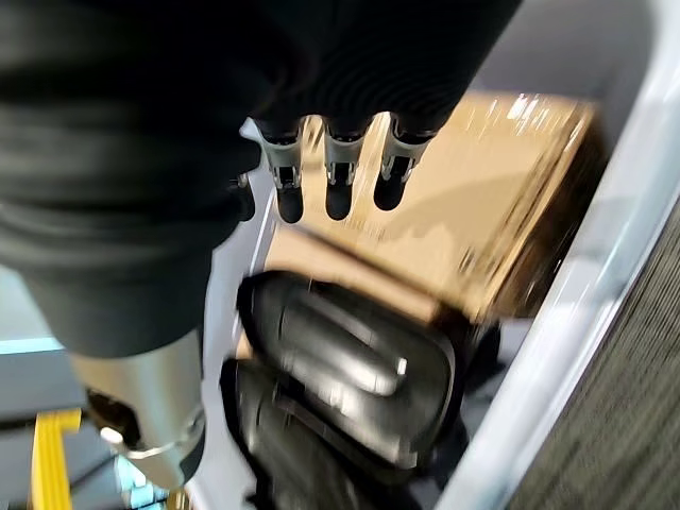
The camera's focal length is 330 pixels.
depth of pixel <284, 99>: 7 centimeters
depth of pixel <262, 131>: 11 centimeters
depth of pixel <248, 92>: 5 centimeters
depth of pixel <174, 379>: 8 centimeters
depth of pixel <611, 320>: 17 centimeters
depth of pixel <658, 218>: 16 centimeters
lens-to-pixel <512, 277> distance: 21 centimeters
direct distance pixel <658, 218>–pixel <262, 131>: 18 centimeters
